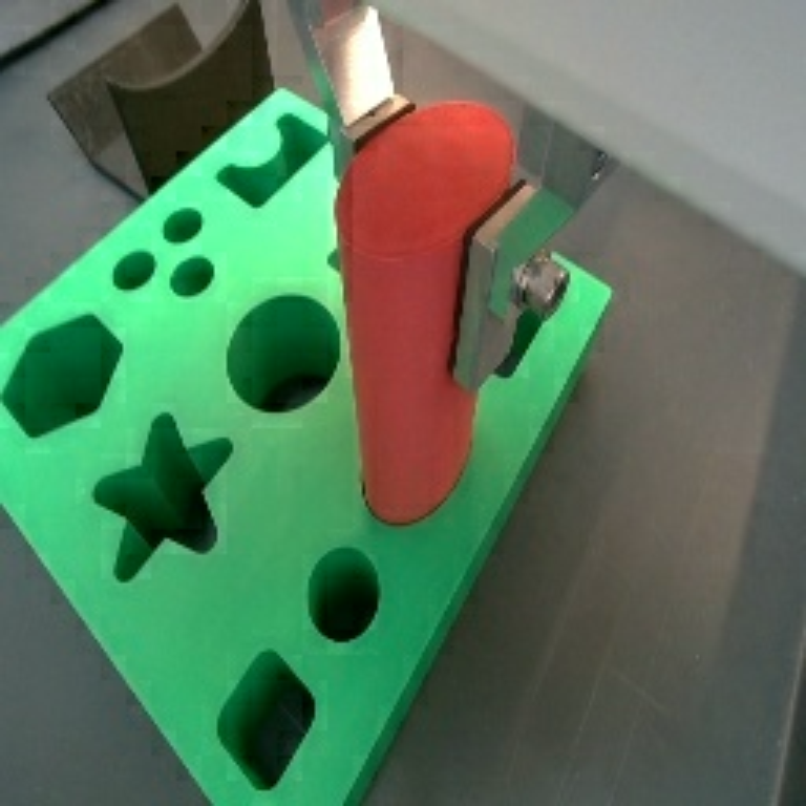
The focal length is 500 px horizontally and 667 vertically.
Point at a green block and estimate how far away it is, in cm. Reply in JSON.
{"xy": [275, 568], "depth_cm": 18.3}
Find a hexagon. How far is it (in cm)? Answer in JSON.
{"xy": [64, 376], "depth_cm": 25.1}
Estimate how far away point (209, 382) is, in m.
0.22
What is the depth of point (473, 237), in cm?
11.0
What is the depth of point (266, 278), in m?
0.25
